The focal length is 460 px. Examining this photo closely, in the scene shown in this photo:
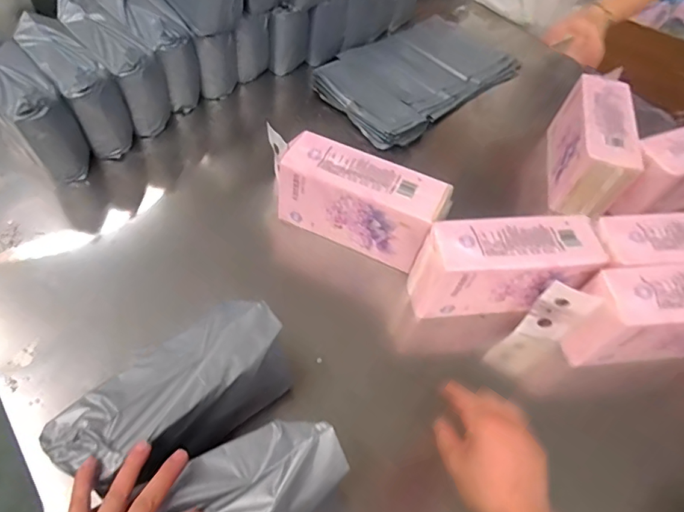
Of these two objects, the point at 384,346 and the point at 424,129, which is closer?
the point at 384,346

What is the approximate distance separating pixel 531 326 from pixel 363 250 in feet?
0.906

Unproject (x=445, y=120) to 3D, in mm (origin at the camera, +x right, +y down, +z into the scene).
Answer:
(220, -292, 1059)

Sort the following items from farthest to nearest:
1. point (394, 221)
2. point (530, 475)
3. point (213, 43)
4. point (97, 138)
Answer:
point (213, 43), point (97, 138), point (394, 221), point (530, 475)

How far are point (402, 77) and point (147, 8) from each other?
567 millimetres

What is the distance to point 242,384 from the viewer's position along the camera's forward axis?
50.2 cm

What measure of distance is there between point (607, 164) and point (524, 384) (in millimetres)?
393

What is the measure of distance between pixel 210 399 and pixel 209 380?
0.067 feet

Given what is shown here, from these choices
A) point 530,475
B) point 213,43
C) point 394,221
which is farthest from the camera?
point 213,43

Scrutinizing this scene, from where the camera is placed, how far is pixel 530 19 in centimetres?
131.8

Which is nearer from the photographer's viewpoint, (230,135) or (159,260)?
(159,260)

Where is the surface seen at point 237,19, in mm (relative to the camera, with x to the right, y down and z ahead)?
(-207, -458, 915)

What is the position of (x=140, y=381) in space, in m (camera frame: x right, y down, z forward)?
(-0.216, 0.135, 0.469)

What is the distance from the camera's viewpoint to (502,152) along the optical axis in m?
1.157

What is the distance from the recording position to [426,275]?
68.0 cm

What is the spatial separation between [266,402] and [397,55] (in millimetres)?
925

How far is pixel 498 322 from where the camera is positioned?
74.0 centimetres

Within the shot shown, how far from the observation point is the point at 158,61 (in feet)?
2.755

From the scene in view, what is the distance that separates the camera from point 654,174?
2.657 ft

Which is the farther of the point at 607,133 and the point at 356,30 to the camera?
the point at 356,30

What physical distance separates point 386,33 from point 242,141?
0.474 m

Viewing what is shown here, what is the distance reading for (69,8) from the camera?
0.872 meters

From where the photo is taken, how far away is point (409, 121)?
98.4 cm
